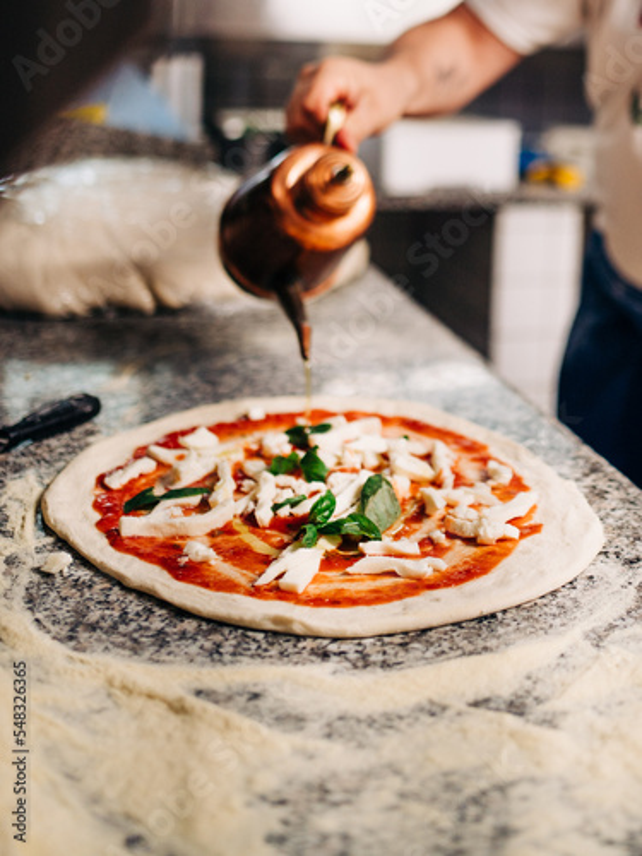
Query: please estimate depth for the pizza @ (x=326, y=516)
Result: 73.1 centimeters.
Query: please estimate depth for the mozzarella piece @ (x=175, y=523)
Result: 73.5 centimeters.
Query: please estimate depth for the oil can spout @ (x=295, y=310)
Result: 88.3 centimeters.
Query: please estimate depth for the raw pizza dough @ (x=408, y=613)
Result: 65.9 centimeters.
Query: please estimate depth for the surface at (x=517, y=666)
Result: 63.0 centimeters.
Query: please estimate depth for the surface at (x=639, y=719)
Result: 59.9 centimeters.
